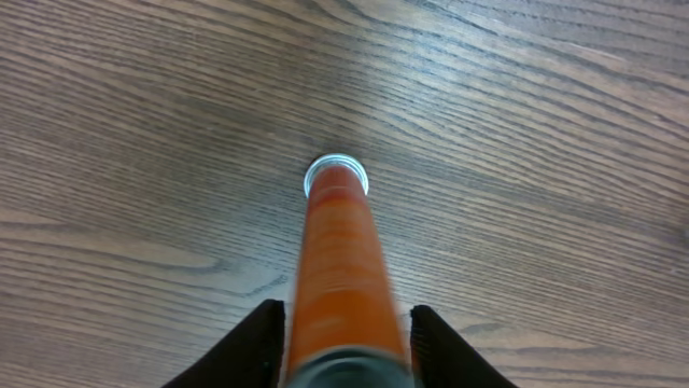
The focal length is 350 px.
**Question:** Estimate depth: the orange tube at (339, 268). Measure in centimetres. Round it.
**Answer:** 9cm

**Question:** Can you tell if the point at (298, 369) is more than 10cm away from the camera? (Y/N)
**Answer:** N

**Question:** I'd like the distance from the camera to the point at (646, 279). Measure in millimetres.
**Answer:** 213mm

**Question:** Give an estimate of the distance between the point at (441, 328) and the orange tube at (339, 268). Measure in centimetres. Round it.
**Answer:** 3cm

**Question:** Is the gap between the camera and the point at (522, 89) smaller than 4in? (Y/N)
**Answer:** N

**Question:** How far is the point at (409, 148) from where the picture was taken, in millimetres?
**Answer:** 185mm

